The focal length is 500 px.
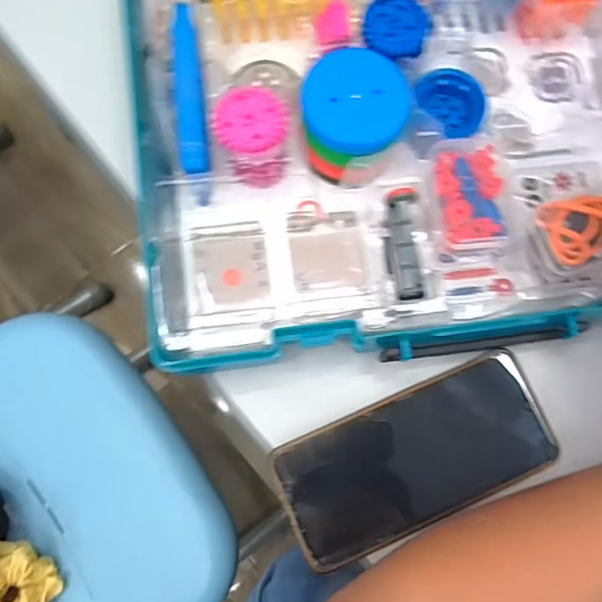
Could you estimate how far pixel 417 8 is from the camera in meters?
0.312

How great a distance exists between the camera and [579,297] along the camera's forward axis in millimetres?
285

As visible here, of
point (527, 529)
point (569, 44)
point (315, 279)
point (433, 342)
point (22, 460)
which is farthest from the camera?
point (22, 460)

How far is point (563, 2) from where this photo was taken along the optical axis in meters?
0.320

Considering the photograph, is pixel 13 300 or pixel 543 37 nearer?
pixel 543 37

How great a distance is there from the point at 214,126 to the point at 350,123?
0.075 metres

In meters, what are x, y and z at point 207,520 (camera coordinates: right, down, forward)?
(-0.102, 0.247, 0.546)

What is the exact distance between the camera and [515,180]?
33.0 centimetres

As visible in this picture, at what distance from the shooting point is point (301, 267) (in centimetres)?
31.5

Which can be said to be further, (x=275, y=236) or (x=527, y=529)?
(x=275, y=236)

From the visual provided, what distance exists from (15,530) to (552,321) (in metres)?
0.581

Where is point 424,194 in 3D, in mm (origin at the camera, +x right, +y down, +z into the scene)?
(71, -58, 287)

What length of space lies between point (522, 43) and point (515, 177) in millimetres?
96

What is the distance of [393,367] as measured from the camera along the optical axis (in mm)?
304

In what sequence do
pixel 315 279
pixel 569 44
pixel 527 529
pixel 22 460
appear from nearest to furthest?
pixel 527 529, pixel 315 279, pixel 569 44, pixel 22 460

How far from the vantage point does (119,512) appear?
0.553 meters

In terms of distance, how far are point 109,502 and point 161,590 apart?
11.2cm

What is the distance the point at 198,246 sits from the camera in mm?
320

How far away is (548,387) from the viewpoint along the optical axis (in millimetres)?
293

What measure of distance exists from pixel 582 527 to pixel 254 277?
22.8 centimetres

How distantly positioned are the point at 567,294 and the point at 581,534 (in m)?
0.138

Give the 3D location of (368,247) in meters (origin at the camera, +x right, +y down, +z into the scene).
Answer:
(0.043, -0.031, 0.314)

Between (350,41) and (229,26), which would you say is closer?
(350,41)
